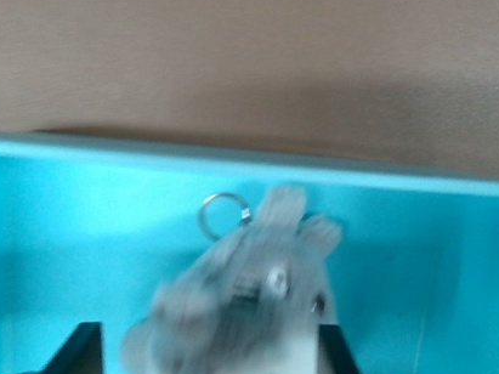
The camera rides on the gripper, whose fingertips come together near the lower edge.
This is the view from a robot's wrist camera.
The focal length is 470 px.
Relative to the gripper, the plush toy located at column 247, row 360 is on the right.
